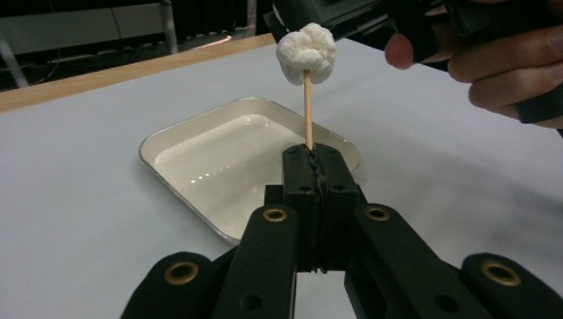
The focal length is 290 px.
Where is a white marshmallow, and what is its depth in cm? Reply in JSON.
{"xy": [306, 53], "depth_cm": 9.4}
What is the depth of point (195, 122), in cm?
28.3
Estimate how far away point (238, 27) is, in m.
2.432
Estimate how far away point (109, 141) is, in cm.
27.3
